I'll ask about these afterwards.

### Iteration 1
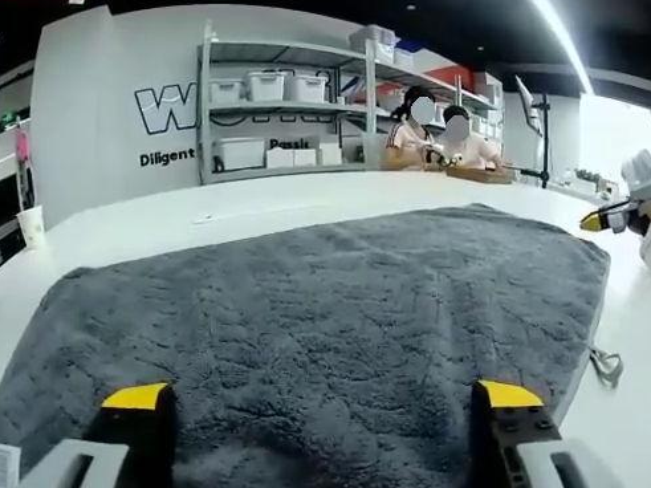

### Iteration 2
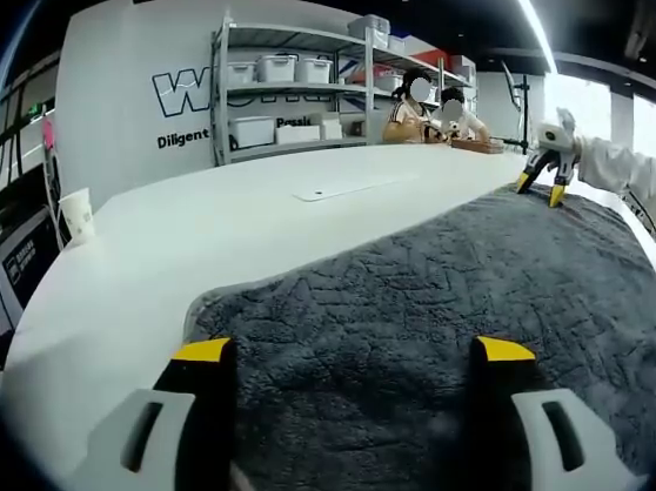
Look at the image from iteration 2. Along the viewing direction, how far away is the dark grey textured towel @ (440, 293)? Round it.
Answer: Approx. 15 cm.
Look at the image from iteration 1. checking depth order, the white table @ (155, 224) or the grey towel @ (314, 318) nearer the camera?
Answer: The grey towel.
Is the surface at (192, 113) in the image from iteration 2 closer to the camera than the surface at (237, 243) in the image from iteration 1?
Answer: No.
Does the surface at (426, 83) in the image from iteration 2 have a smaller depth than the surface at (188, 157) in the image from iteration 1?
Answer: Yes.
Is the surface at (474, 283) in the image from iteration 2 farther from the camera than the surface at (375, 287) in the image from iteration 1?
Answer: No.
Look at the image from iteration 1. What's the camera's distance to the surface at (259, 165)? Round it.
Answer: Approx. 236 cm.
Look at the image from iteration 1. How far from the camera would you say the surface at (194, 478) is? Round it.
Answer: Approx. 6 cm.
